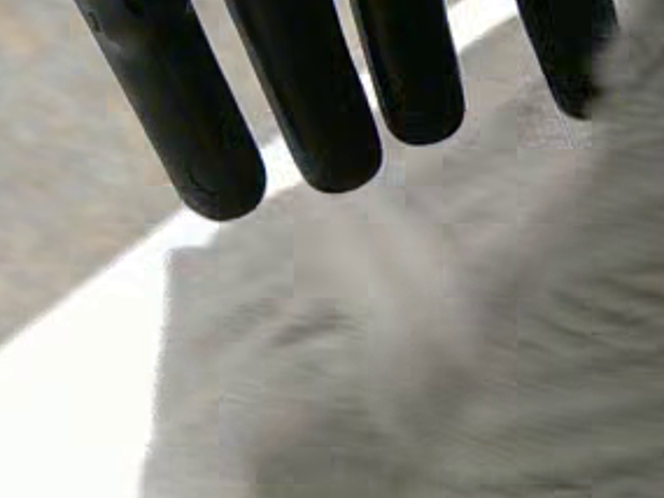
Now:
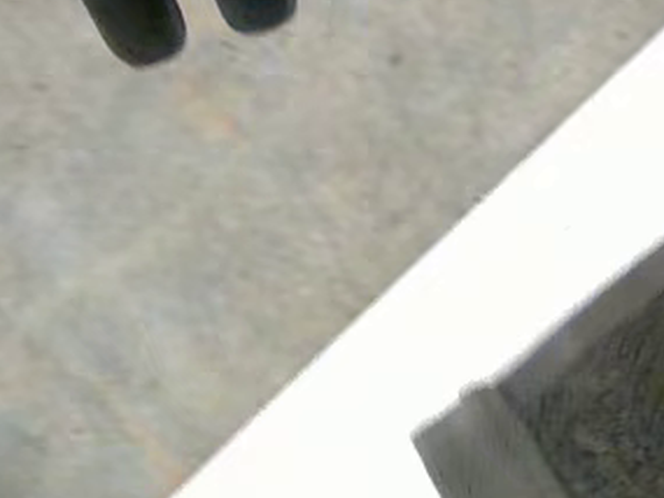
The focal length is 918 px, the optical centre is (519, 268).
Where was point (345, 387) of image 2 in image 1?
[118, 289]
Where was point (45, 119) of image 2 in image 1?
out of view
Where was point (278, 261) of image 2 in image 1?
[70, 177]
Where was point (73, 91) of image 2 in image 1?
out of view
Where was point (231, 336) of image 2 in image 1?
[19, 241]
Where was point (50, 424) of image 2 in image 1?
out of view
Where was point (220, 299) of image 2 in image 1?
[10, 205]
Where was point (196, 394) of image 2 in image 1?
out of view
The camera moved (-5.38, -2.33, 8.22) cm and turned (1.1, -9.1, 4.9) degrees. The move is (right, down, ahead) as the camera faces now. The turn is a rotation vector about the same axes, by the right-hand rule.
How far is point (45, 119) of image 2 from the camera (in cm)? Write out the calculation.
Match in image 1: out of view, so can't triangulate
Depth ≈ 50.7 cm
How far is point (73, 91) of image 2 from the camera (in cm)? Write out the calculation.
Match in image 1: out of view, so can't triangulate
Depth ≈ 50.8 cm
